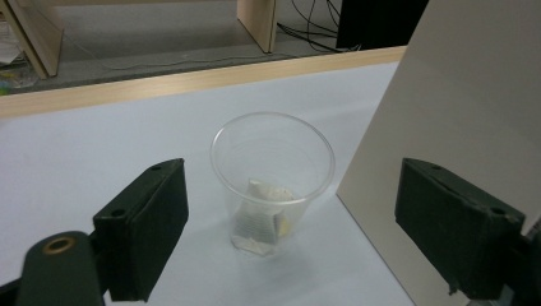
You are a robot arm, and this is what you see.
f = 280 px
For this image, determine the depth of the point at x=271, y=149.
about 190 mm
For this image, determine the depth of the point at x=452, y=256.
about 72 mm
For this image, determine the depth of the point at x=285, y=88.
about 366 mm
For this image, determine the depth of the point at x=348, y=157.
about 294 mm
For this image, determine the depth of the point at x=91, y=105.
about 329 mm
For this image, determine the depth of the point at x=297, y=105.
about 345 mm
